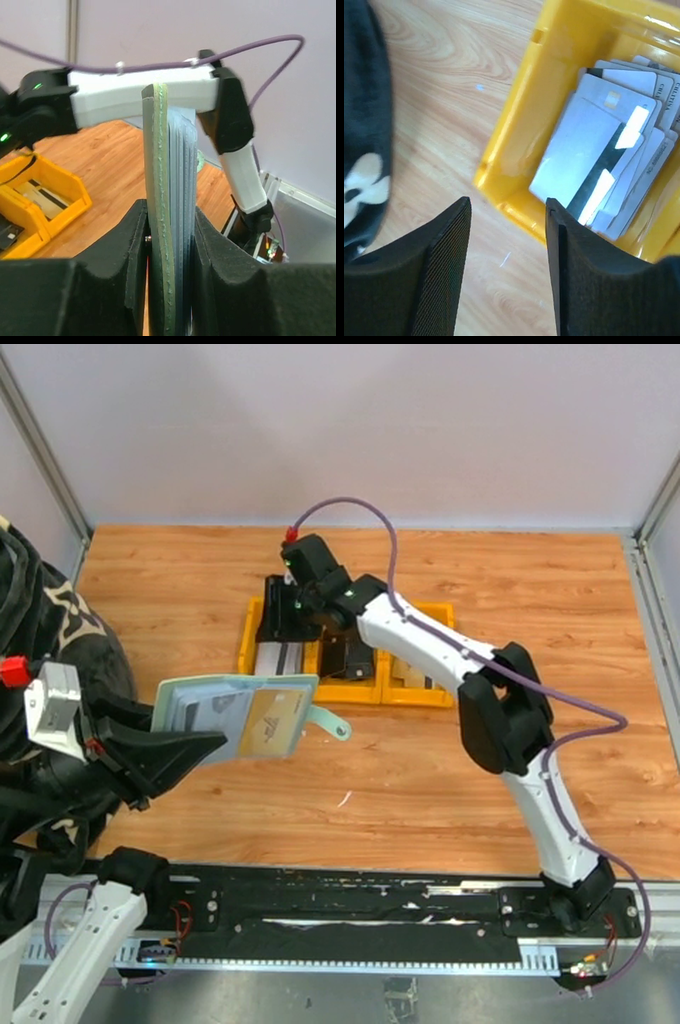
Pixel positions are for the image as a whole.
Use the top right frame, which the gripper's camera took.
(1) Please say distance from gripper finger tip until the yellow tray at pixel (520, 136). Reply in plain English.
Solution: Measured at the fingertips, my distance to the yellow tray at pixel (520, 136) is 7.0 centimetres.
